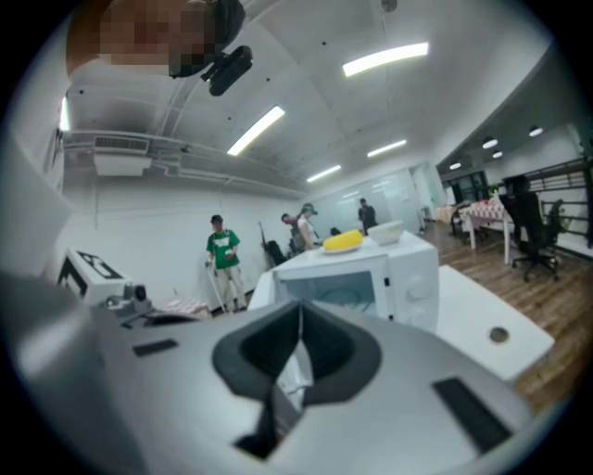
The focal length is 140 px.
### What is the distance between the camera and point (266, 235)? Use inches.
166.5

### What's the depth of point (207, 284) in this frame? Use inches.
99.0

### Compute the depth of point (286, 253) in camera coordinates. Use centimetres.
475.5

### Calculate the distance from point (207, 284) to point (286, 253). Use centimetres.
271.9

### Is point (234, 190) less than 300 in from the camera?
Yep.

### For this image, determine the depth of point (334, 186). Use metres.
5.558

